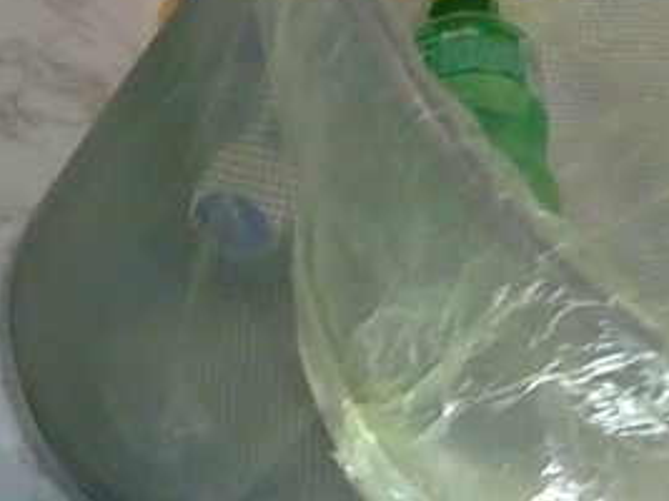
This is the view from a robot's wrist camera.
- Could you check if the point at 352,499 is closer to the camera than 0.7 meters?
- Yep.
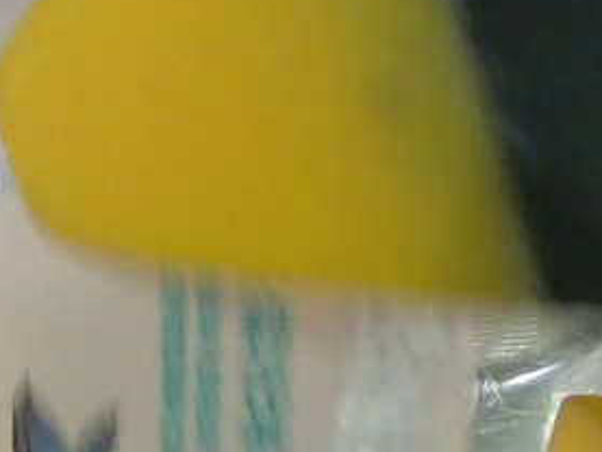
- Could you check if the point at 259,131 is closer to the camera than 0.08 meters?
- Yep.
